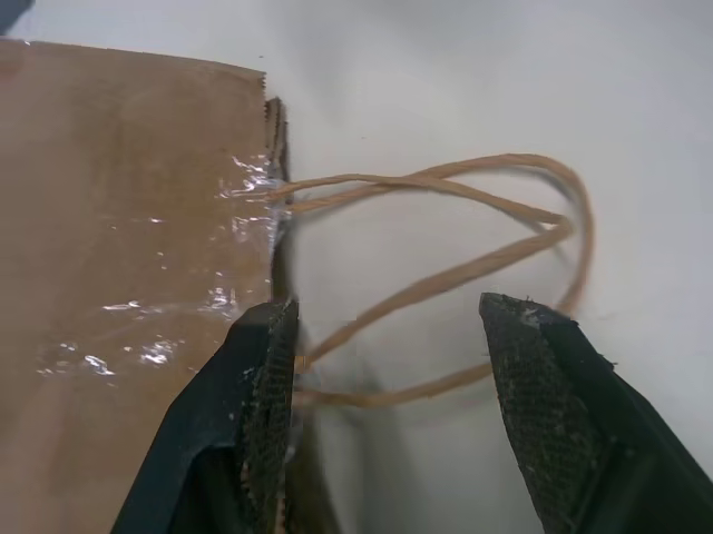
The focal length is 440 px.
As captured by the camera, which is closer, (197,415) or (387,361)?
(197,415)

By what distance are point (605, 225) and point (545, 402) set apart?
0.06 meters

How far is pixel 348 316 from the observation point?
0.442 ft

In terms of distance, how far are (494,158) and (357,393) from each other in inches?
3.12

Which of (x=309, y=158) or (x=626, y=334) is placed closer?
(x=626, y=334)

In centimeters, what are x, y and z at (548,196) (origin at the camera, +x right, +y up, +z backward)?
(5.4, 2.0, -12.3)

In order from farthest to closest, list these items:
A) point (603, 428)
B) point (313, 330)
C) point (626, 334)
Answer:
1. point (313, 330)
2. point (626, 334)
3. point (603, 428)

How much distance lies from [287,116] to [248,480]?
6.04 inches

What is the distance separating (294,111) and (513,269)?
0.11 metres

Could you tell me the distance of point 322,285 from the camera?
143 millimetres

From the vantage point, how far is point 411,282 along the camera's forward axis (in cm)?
13.1

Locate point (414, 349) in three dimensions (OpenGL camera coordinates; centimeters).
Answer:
(1.6, -2.2, -12.1)

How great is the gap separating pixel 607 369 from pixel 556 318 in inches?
0.55

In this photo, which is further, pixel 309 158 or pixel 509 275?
pixel 309 158

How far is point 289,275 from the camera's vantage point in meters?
0.15

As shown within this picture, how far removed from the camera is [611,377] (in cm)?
6.7

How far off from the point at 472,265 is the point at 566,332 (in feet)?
0.17

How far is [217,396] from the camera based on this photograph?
2.61 inches

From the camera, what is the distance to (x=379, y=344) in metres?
0.13

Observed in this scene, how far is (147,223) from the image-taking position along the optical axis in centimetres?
14.7

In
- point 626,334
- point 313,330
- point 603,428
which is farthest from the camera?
point 313,330

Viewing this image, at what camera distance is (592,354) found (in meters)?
0.07

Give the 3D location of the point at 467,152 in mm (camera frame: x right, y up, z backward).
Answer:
(34, 36, -137)
